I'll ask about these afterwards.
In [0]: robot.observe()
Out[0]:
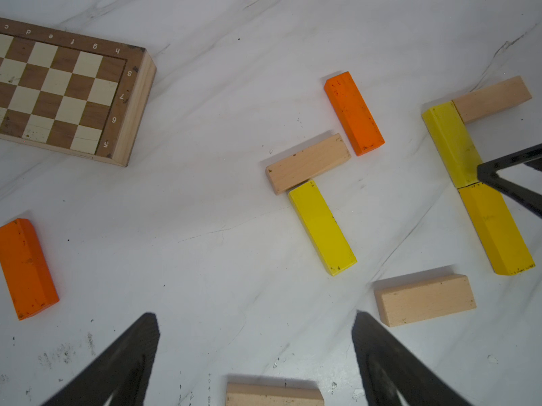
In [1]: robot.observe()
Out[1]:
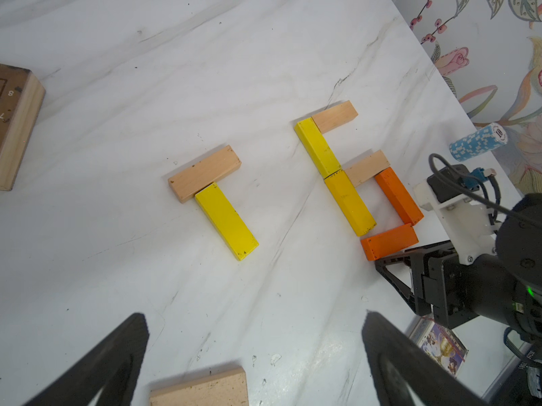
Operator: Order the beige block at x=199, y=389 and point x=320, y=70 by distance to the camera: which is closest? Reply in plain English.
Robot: The beige block at x=199, y=389 is nearer.
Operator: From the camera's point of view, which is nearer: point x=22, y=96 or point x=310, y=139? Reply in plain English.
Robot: Closer: point x=22, y=96
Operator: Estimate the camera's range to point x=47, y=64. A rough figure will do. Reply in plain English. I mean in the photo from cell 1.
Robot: That's 259 millimeters.
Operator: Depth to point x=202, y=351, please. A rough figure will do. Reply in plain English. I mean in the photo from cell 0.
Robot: 222 millimeters, roughly.
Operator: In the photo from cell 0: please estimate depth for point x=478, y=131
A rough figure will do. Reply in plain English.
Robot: It's about 279 millimeters away.
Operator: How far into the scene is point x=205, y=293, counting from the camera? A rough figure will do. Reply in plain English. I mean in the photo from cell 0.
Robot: Somewhere near 230 millimeters.
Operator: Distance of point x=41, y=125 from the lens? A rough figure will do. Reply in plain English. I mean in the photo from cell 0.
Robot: About 213 millimeters.
